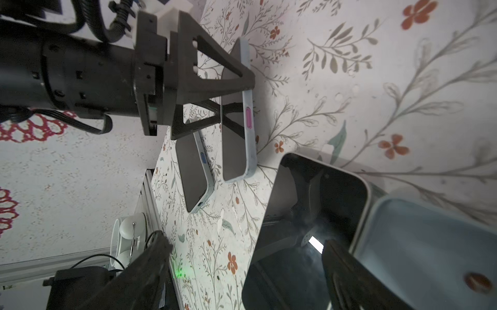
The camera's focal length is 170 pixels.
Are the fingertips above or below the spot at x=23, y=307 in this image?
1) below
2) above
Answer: 2)
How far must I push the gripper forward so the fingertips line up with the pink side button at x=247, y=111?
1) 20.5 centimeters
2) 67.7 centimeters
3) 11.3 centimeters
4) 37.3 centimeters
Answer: 3)
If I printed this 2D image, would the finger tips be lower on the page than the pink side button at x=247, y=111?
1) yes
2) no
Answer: 1)
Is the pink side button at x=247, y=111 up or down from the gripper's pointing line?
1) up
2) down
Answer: 1)
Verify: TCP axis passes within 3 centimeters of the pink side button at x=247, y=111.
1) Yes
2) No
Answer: 2)
